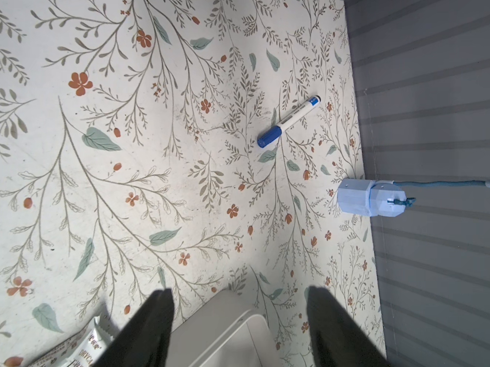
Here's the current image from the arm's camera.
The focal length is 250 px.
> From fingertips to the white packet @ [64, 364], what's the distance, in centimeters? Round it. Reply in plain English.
Measured at the fingertips, my distance to the white packet @ [64, 364] is 20 centimeters.
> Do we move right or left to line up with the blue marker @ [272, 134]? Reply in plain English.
For alignment with the blue marker @ [272, 134], the direction of travel is right.
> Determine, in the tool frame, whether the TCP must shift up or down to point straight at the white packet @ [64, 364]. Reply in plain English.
For pointing at the white packet @ [64, 364], the required vertical shift in the gripper's frame is down.
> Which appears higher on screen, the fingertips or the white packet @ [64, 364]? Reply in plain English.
In the image, the fingertips appear higher than the white packet @ [64, 364].
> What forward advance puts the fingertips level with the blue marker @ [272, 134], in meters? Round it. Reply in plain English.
Looking down the gripper's axis, the fingertips are behind the blue marker @ [272, 134] by 0.26 meters.
